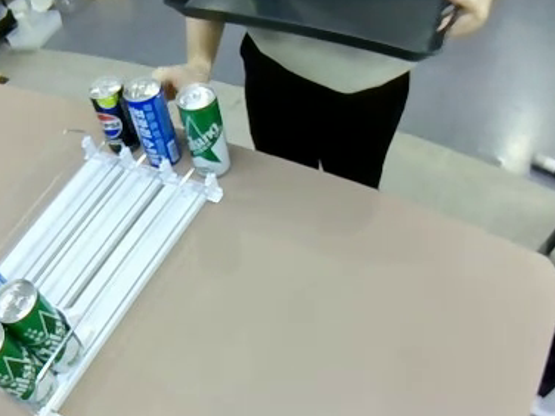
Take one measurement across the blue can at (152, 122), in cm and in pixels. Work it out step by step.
True size ≈ 5.0 cm
Opposite edges: (135, 128), (170, 117)
Size in the image = √((170 - 135)² + (128 - 117)²) = 37 px
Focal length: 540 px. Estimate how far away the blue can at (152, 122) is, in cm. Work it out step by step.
Depth = focal length · true size / size in the image = 540 · 5.0 / 37 = 73.0 cm
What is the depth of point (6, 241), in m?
0.754
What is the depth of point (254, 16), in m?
0.599
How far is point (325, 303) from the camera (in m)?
0.607
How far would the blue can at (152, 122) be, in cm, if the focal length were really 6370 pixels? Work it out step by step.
Depth = focal length · true size / size in the image = 6370 · 5.0 / 37 = 860.8 cm
